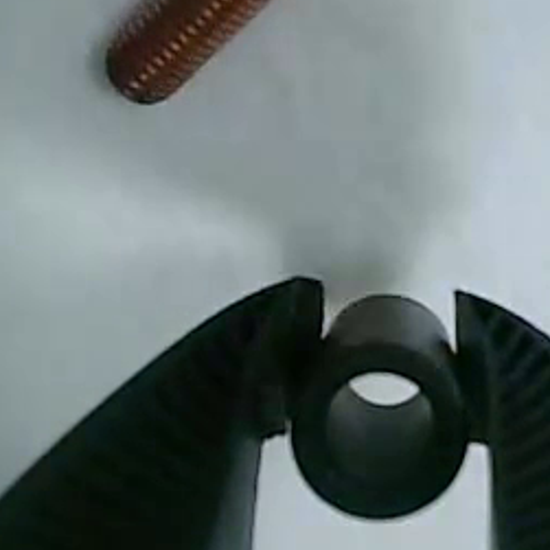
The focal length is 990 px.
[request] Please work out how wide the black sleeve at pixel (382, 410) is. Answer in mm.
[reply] Just about 21 millimetres.
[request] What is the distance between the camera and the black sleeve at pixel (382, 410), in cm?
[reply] Close to 12.7 centimetres.
